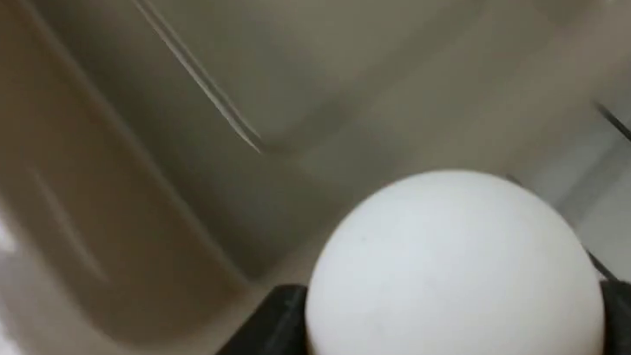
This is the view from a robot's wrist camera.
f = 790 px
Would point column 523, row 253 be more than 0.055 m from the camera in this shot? yes
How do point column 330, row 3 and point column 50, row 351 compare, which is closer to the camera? point column 50, row 351
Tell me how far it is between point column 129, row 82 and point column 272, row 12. approx. 0.050 m
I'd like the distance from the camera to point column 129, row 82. approx. 0.258 m
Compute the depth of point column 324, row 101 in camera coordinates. approx. 0.253 m
